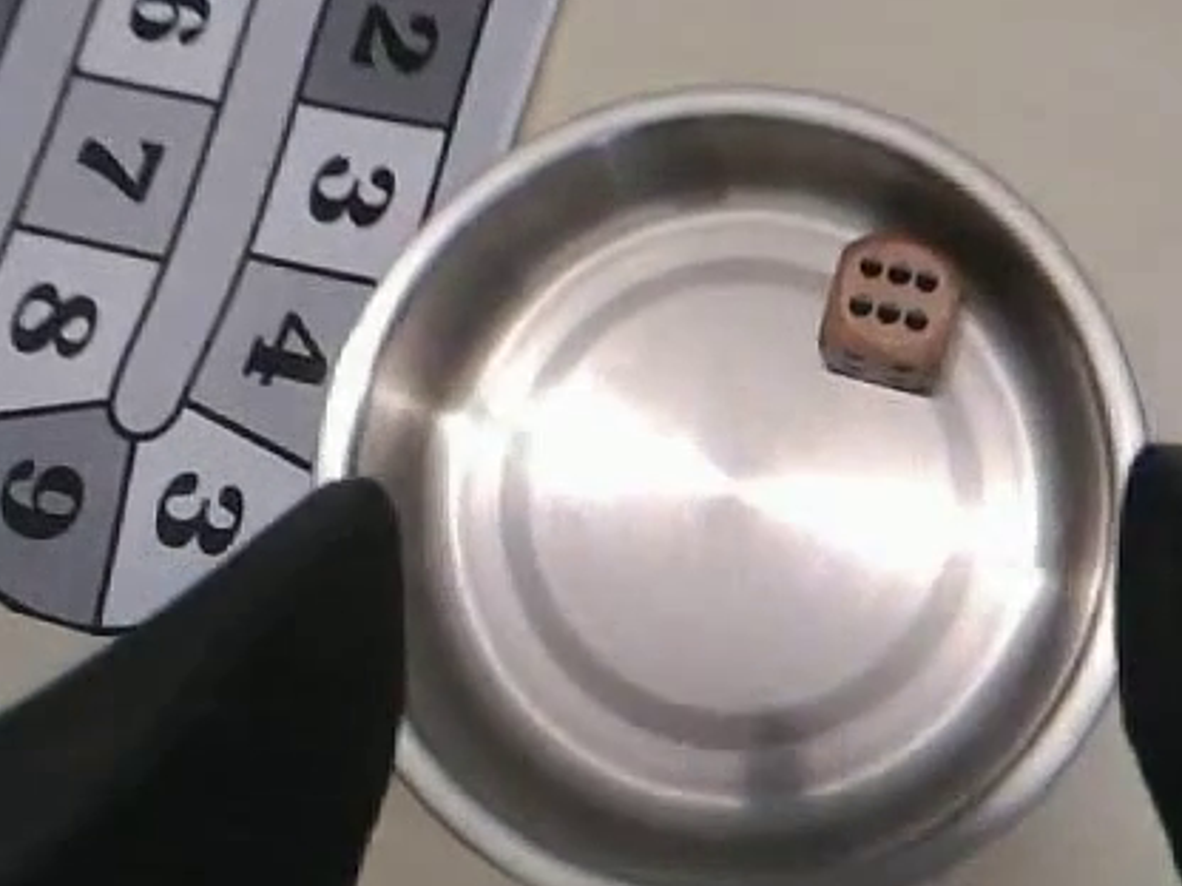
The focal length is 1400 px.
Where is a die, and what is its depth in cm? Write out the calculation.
Location: (890, 308)
Edge pixels: (871, 382), (911, 240)
Size in the image = √((911 - 871)² + (382 - 240)²) = 148 px
Physical size ≈ 3.6 cm
Distance from the camera = focal length · physical size / size in the image = 1400 · 3.6 / 148 = 34.1 cm
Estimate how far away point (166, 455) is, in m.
0.358
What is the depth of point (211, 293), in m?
0.371
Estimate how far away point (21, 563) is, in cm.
35.4
